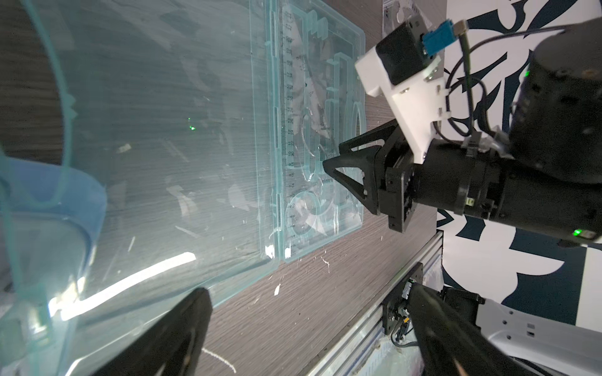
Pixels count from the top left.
Check which of the spot at pixel (509, 178) and the tray at (325, 98) is farther from the camera. The tray at (325, 98)
What depth does the camera see the spot at pixel (429, 13) at, in cm? Around 48.6cm
which one is more distant the spot at pixel (358, 337) or the spot at pixel (83, 136) The spot at pixel (358, 337)
From the camera, how far is the spot at pixel (67, 312), in cm? Around 11.8cm
If you stretched a string from the spot at pixel (67, 312) straight to the tray at (325, 98), how long would it be, in cm? Around 26.7cm
